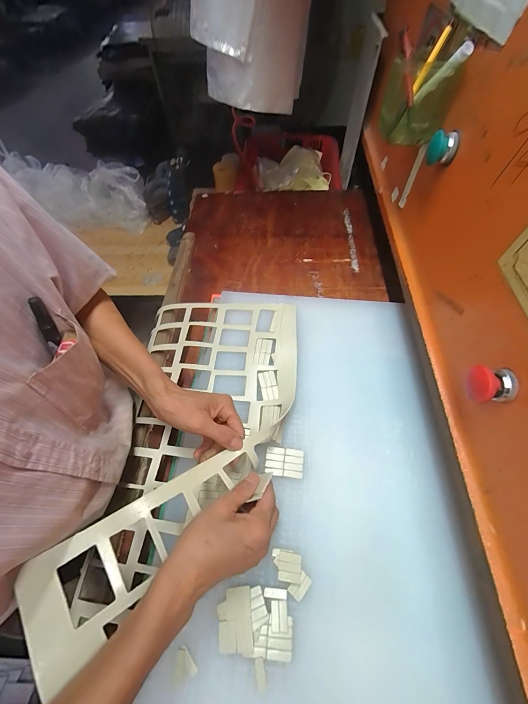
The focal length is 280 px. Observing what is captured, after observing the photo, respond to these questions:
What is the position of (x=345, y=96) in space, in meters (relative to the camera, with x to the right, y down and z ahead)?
(0.303, -0.946, 1.023)

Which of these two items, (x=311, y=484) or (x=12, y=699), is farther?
(x=12, y=699)

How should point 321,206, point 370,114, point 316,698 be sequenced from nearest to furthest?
point 316,698
point 370,114
point 321,206

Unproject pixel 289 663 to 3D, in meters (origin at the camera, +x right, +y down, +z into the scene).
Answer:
(0.028, 0.343, 0.304)

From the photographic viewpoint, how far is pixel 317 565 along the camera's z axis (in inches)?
13.75

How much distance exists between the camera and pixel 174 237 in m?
1.030

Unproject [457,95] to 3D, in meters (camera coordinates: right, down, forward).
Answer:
(0.251, -0.333, 0.358)

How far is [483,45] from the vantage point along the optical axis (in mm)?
313

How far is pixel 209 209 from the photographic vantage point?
2.628ft

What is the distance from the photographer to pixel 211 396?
0.370m

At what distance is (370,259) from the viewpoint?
66.0 centimetres

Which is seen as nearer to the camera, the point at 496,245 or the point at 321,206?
the point at 496,245

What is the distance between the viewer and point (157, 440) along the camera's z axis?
0.465 m

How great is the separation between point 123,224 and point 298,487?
114.1 centimetres

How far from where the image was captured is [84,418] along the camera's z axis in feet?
1.044

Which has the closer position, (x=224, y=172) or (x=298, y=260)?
(x=298, y=260)

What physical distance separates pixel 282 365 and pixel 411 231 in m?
0.306

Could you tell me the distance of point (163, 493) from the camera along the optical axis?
30.5 centimetres

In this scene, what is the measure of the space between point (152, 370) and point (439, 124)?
51.8 centimetres

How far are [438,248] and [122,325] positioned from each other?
17.94 inches

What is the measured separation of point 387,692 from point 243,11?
0.988 metres

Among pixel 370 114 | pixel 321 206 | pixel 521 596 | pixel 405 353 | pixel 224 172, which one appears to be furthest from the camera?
pixel 224 172

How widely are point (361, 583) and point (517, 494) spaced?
0.206 meters
